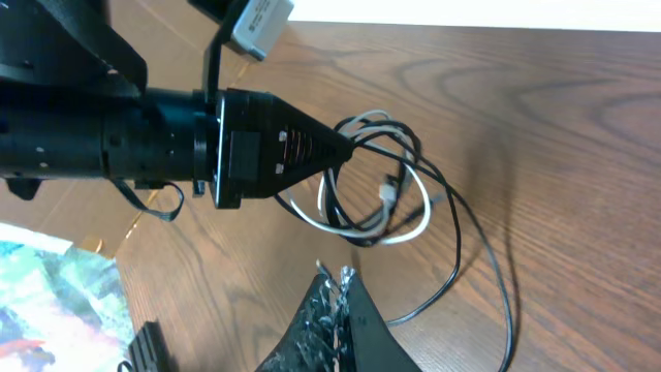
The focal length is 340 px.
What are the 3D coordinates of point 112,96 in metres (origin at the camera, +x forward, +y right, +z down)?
(0.174, -0.113, -0.046)

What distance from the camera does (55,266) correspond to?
85.1 centimetres

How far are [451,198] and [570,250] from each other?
129 millimetres

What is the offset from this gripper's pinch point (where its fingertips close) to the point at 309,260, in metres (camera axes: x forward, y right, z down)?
(0.402, -0.027, 0.078)

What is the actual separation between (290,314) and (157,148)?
35.8cm

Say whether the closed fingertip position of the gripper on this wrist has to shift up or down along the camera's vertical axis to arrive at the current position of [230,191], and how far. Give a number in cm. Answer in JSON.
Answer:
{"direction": "up", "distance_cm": 3.1}

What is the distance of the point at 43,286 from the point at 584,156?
3.801 ft

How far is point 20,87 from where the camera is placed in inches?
6.01

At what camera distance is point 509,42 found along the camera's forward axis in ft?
1.494

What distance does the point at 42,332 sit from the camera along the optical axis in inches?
35.37

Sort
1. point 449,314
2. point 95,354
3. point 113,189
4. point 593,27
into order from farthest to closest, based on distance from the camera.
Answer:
point 95,354 > point 113,189 > point 593,27 > point 449,314

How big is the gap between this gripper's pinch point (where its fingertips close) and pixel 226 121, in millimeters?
117

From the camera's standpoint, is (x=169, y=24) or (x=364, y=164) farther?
(x=169, y=24)

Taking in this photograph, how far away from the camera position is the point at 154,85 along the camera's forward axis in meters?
0.817

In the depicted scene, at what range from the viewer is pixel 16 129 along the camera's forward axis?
15.4 cm

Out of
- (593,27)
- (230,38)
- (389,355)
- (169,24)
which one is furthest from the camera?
(169,24)

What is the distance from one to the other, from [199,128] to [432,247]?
303 mm

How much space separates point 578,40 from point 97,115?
498 millimetres

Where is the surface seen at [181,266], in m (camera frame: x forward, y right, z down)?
(0.692, -0.303, 0.169)

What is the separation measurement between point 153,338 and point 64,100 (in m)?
0.593

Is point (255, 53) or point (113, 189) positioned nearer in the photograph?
point (255, 53)

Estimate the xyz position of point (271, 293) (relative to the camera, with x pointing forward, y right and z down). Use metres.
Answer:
(0.511, -0.086, 0.167)

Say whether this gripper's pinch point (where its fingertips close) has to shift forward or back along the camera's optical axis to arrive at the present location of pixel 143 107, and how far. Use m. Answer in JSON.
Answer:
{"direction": "forward", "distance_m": 0.085}

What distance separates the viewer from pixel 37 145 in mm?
159

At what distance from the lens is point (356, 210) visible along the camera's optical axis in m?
0.484

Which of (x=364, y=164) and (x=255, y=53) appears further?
(x=364, y=164)

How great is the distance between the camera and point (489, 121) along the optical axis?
42.2 centimetres
